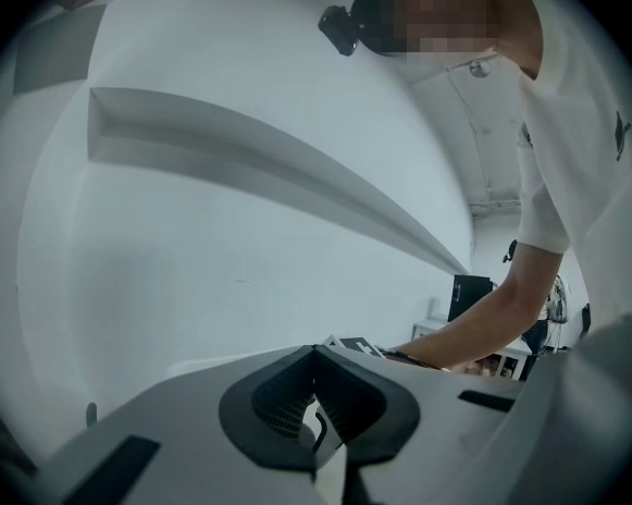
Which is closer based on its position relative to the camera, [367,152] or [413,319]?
[367,152]

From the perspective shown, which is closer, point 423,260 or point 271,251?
point 271,251

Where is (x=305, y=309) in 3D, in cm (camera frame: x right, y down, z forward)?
(-4.4, 23.1, 63.4)

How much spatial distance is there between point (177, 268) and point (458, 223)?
8.853 feet

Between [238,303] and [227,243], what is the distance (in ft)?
0.644

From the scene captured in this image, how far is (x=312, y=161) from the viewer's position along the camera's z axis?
0.534 metres

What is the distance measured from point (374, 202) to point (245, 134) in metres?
0.629

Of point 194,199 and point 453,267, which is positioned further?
point 453,267

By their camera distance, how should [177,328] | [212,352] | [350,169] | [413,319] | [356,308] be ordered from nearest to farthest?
[177,328], [212,352], [350,169], [356,308], [413,319]

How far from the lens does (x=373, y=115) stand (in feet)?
2.214

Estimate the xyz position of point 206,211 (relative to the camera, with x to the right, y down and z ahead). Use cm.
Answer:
(-32.9, -12.6, 43.4)

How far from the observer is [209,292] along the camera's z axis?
0.439 metres

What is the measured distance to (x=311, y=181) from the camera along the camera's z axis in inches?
25.46

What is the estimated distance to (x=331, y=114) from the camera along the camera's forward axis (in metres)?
0.511

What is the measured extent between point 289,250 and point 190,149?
0.476 metres

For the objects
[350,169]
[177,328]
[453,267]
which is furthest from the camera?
[453,267]

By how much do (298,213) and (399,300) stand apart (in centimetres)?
95.9

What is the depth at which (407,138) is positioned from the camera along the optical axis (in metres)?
0.892

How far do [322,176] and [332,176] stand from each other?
39 millimetres

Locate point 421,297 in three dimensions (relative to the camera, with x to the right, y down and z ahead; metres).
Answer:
(0.989, 0.415, 1.340)

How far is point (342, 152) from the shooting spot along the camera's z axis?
1.747 feet

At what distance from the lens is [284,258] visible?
23.01 inches

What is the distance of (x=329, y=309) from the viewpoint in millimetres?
704
